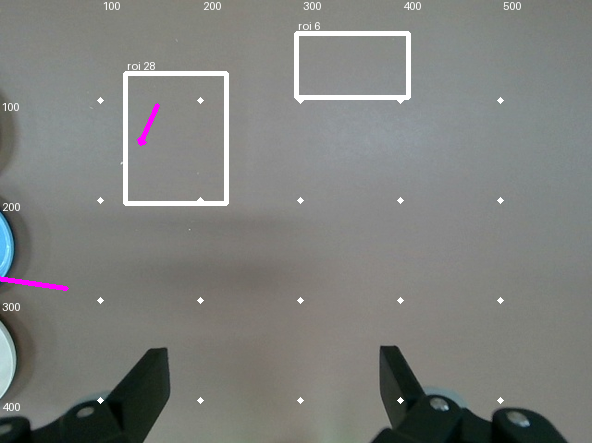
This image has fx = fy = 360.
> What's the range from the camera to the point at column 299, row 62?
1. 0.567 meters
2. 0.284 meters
1.
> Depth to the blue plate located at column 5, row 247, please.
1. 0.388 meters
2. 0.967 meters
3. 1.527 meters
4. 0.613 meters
4.
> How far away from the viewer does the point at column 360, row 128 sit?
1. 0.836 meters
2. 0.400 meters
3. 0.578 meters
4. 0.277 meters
3.
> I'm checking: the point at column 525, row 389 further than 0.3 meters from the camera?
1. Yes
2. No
1.
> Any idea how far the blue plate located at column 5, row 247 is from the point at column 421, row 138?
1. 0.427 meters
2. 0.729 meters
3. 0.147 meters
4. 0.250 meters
2.
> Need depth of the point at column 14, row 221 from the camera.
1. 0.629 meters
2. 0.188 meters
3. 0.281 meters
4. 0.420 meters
1.
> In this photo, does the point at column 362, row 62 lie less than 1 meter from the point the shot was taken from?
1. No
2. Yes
2.
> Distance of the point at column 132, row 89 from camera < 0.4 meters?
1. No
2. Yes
1.
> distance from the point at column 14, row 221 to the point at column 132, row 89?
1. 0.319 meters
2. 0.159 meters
1.
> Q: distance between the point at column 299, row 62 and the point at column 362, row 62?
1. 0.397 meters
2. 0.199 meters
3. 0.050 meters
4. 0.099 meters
4.
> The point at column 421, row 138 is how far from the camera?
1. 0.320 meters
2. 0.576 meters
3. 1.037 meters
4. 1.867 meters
2.
